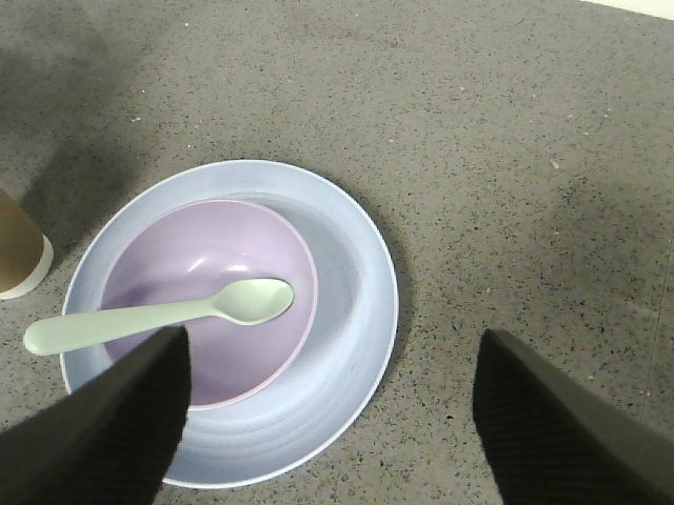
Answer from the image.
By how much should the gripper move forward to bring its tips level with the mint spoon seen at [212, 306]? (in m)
0.192 m more.

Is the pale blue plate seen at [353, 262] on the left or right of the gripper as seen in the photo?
I'd say right.

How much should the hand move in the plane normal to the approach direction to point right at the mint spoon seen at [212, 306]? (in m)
The alignment correction needed for the mint spoon seen at [212, 306] in the tool frame is 0.077 m left and 0.091 m down.

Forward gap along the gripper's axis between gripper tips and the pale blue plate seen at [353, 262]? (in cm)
The pale blue plate seen at [353, 262]: 23.8 cm.

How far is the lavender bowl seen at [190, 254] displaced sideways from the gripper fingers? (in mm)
102 mm left, approximately.

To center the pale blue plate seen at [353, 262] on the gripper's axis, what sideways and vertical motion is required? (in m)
It's 0.014 m right and 0.082 m down in the gripper's frame.

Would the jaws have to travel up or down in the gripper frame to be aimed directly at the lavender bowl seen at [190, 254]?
For pointing at the lavender bowl seen at [190, 254], the required vertical shift in the end effector's frame is down.

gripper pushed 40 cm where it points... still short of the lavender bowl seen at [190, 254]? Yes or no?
no

